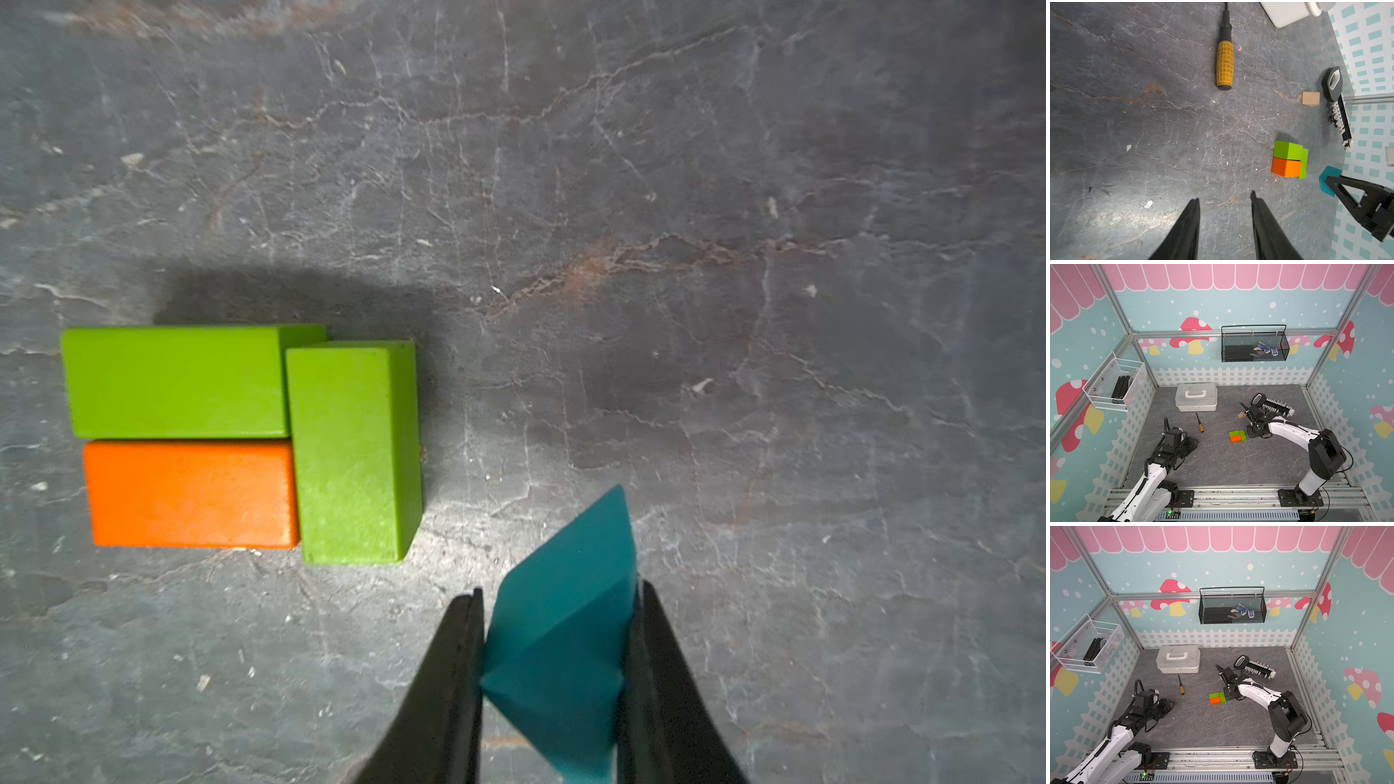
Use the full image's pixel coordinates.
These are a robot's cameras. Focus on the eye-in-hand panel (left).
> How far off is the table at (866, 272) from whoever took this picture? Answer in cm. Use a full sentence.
From the viewpoint of this photo, the table at (866, 272) is 15.2 centimeters away.
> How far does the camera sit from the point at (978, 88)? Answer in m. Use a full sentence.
Measured from the camera, the point at (978, 88) is 0.143 meters away.
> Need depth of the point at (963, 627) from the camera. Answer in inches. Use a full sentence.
In this image, the depth of the point at (963, 627) is roughly 6.8 inches.
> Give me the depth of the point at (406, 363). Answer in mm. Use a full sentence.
Measured from the camera, the point at (406, 363) is 144 millimeters away.
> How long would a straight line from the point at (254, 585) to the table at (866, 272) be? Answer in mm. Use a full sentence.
In the real scene, the point at (254, 585) and the table at (866, 272) are separated by 249 millimeters, point to point.
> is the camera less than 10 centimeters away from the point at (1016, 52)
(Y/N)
N
